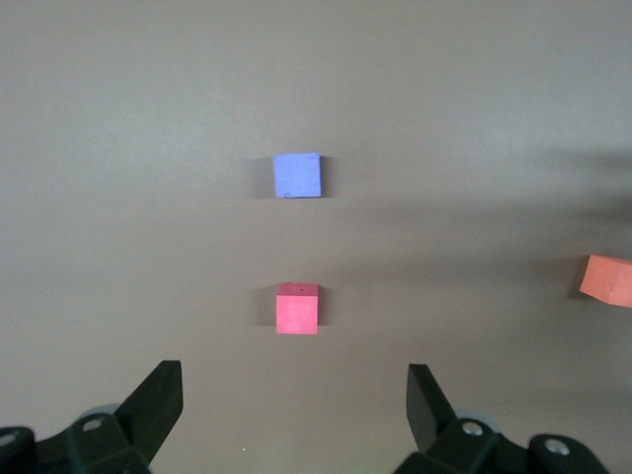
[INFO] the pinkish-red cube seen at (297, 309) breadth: 2.5 in
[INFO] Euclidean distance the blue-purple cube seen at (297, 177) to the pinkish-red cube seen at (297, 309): 7.4 in
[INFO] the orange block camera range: 22.6 in
